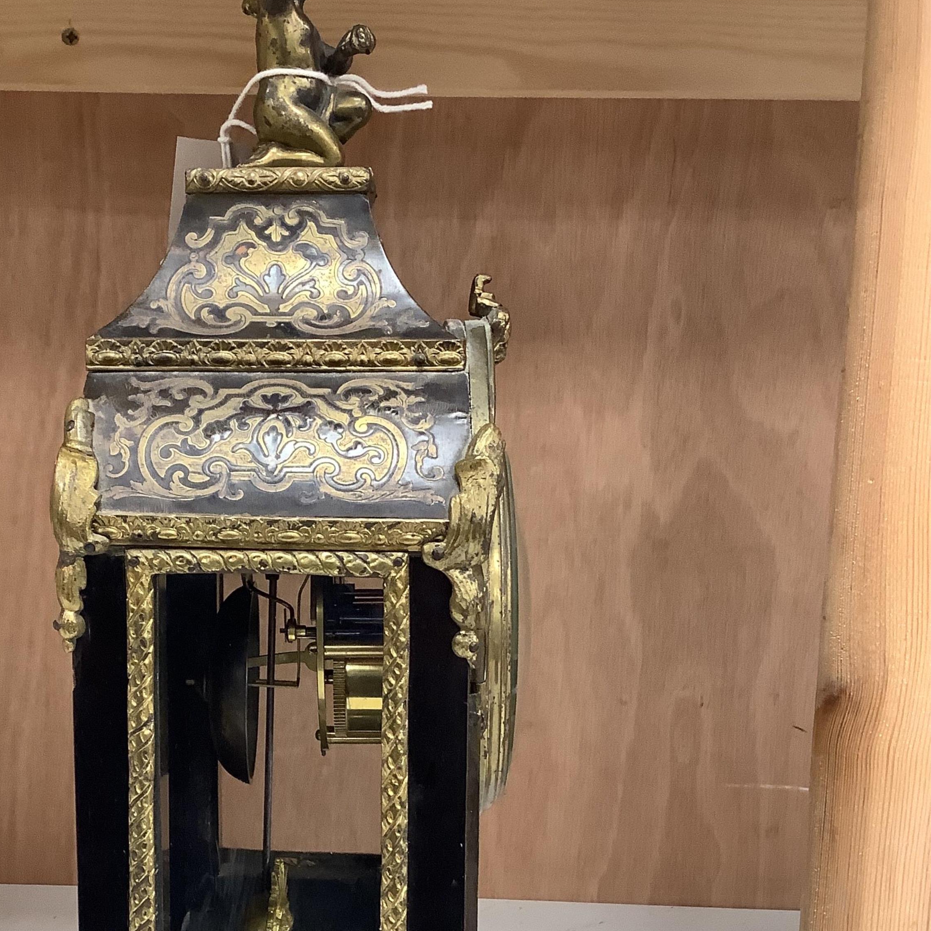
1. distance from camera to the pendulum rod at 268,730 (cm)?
66.0 cm
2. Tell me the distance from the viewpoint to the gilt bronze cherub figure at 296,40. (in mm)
627 mm
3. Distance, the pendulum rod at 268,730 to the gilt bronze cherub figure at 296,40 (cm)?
21.0 cm
